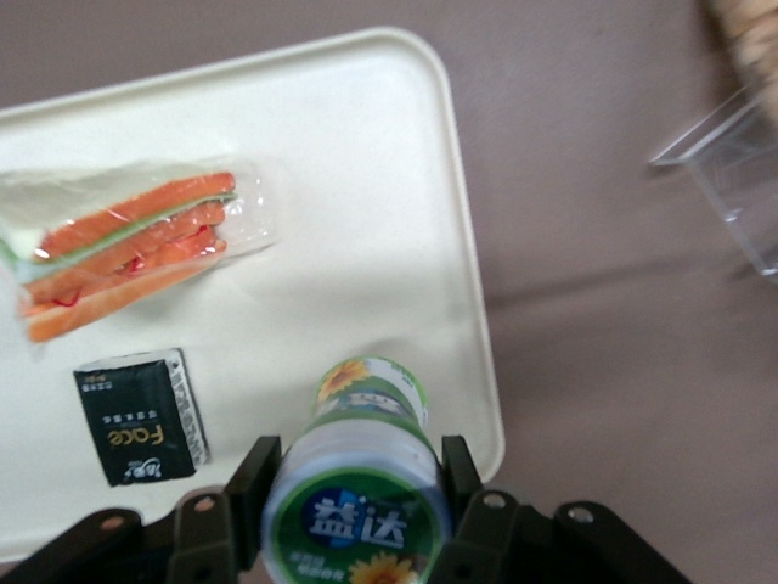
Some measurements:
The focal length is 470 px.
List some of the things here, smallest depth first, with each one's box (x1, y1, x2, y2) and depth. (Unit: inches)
1. wrapped sandwich: [0, 165, 236, 342], 7.2 in
2. clear plastic container: [652, 90, 778, 282], 9.9 in
3. white tray: [0, 29, 503, 561], 10.1 in
4. black tissue packet: [74, 349, 208, 485], 10.3 in

